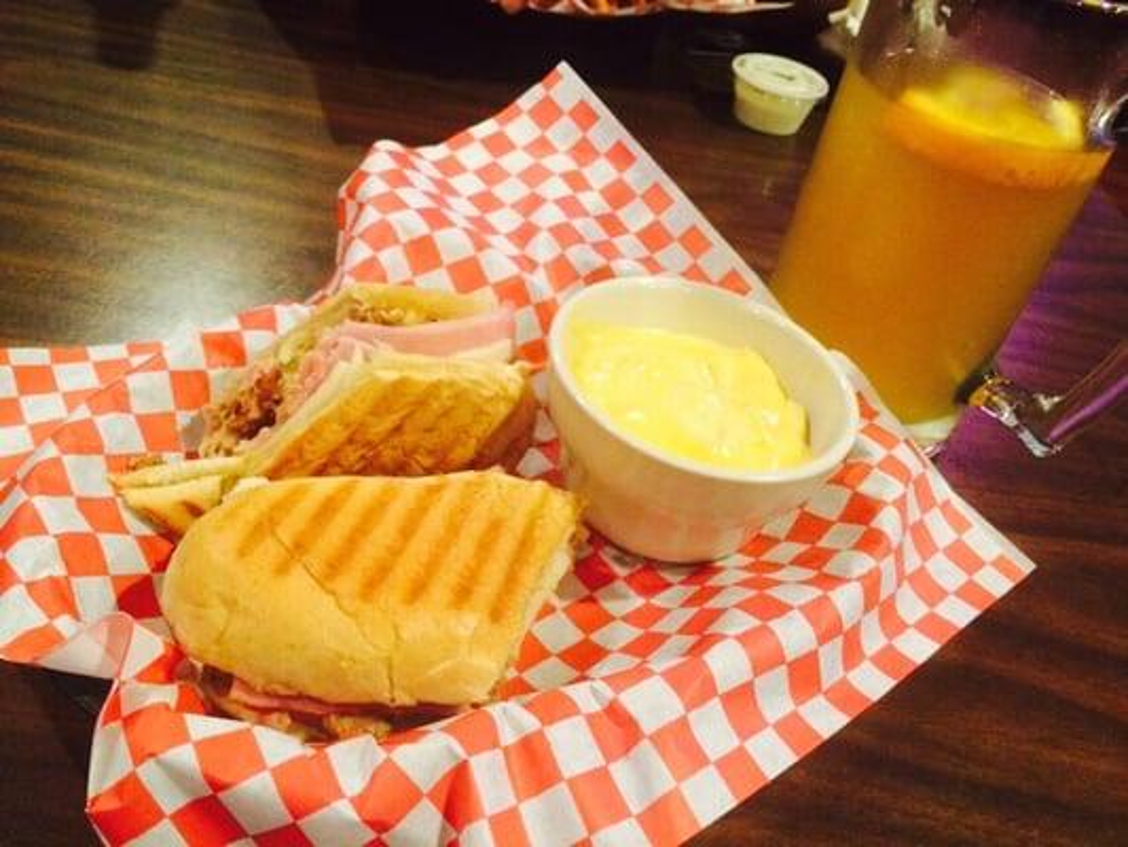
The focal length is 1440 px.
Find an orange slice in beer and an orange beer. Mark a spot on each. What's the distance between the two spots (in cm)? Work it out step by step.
Orange slice in beer: pixel (995, 130), depth ≈ 43.7 cm
Orange beer: pixel (930, 225), depth ≈ 45.9 cm
Offset in the image plane ≈ 2.9 cm
Depth offset = 45.9 − 43.7 = 2.2 cm
Straight-line distance = √(offset in the image plane² + depth offset²) = √(2.9² + 2.2²) = 3.6 cm
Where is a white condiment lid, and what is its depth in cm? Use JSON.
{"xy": [779, 77], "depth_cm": 72.7}
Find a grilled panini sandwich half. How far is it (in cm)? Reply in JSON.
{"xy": [358, 399], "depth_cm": 41.3}
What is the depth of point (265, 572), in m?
0.38
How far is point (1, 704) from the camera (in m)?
0.36
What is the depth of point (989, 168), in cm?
44.0
